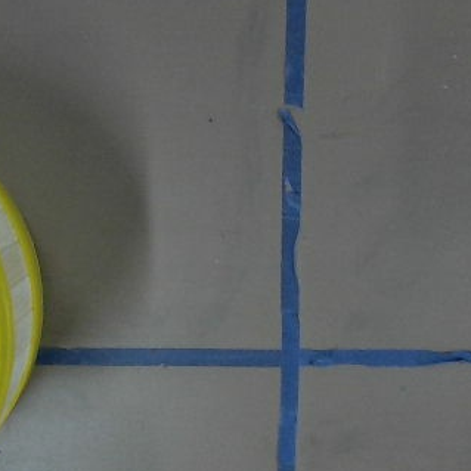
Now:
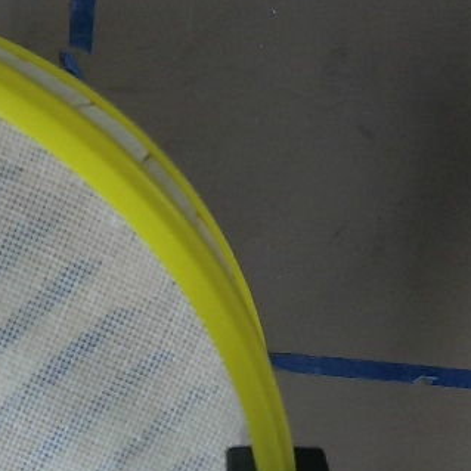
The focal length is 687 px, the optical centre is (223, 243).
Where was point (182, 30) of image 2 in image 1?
[378, 81]
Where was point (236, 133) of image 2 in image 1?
[430, 162]
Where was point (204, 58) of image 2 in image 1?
[398, 102]
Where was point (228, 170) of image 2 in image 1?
[424, 195]
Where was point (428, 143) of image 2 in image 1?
out of view
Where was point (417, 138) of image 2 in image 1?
out of view
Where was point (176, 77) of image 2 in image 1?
[375, 121]
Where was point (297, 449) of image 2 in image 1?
on the gripper
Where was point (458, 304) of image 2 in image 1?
out of view
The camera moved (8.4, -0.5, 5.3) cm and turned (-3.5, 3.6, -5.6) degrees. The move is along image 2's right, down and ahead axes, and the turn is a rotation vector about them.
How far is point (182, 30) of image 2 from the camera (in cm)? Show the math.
Same point in image 1: (378, 81)
Lens distortion: small
Corrected for the turn = (378, 81) rotated by (3.5, -3.6, 5.6) degrees = (352, 52)
Shift in x = 352 − 182 = 170 px
Pixels from centre = 352 − 223 = 129 px
Depth = (focal length × move right − pixels from centre × move ahead) ÷ shift = (687 × 8.4 − 129 × 5.3) ÷ 170 = (5770.8 − 683.7) ÷ 170 = 5087.1 ÷ 170 = 29.9 cm
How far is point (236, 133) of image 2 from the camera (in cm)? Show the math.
Same point in image 1: (430, 162)
Lens distortion: small
Corrected for the turn = (430, 162) rotated by (3.5, -3.6, 5.6) degrees = (394, 139)
Shift in x = 394 − 236 = 158 px
Pixels from centre = 394 − 223 = 171 px
Depth = (focal length × move right − pixels from centre × move ahead) ÷ shift = (687 × 8.4 − 171 × 5.3) ÷ 158 = (5770.8 − 906.3) ÷ 158 = 4864.5 ÷ 158 = 30.8 cm
